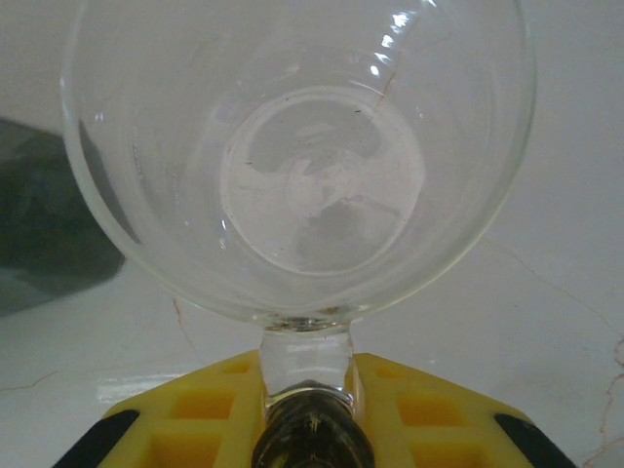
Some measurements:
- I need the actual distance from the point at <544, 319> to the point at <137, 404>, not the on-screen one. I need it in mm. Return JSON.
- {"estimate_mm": 209}
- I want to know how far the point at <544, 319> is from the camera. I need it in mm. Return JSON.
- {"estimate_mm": 204}
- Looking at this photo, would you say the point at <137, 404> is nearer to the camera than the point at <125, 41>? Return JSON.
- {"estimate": true}
